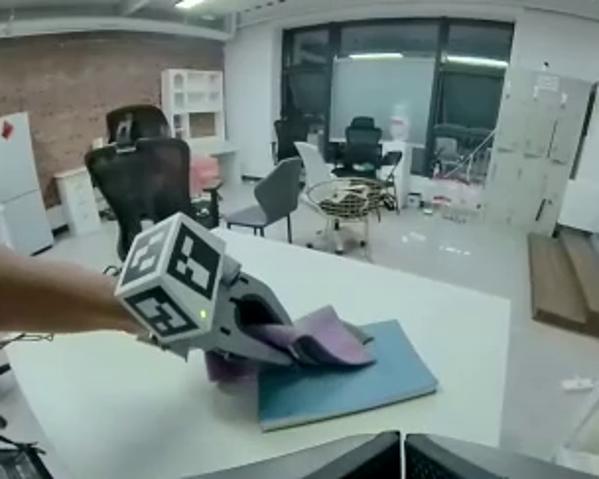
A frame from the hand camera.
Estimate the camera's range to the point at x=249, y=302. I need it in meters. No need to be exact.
Approx. 0.34 meters
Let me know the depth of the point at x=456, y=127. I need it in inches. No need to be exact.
Approx. 133 inches
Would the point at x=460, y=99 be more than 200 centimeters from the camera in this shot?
Yep
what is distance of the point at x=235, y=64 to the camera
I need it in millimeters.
Approx. 4996 millimeters
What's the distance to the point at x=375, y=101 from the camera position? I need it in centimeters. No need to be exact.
Approx. 398 centimeters
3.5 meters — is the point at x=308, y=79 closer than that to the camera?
Nope
